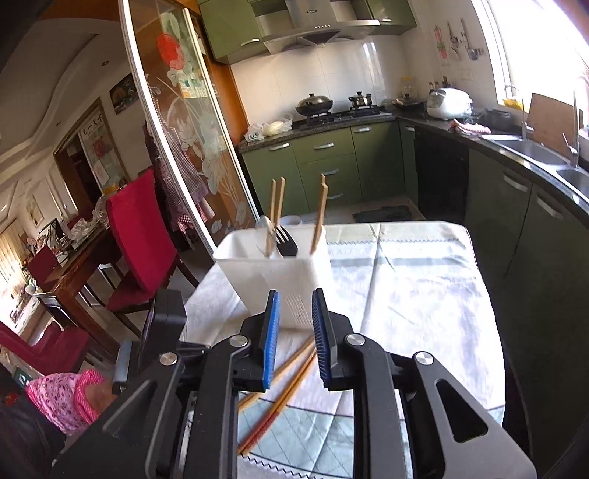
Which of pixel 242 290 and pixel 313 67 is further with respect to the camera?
pixel 313 67

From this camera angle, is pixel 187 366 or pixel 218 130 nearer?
pixel 187 366

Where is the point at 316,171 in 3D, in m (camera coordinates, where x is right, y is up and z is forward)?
(0.192, 0.575, 1.739)

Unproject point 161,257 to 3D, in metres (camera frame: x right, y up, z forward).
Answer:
(-0.760, -0.078, 1.159)

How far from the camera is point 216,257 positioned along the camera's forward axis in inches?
11.08

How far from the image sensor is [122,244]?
0.82 metres

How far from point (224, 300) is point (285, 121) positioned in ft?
5.79

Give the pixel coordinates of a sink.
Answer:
(530, 151)

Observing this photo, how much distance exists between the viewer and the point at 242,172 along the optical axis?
5.708 ft

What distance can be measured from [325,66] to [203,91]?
1.19 metres

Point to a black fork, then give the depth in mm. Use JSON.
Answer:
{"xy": [285, 241], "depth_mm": 297}

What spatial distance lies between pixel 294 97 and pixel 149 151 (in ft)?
4.72

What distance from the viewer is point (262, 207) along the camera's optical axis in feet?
6.43

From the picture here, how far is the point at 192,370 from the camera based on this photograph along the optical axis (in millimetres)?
68

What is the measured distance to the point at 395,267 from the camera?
38.9 centimetres

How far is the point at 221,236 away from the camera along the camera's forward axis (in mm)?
1230

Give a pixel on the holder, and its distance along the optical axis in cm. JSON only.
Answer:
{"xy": [272, 272], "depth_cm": 26.3}

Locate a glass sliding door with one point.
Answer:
[184,129]

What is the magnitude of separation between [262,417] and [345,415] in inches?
4.34

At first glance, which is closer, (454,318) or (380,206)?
(454,318)

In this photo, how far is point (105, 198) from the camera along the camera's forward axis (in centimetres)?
142.2
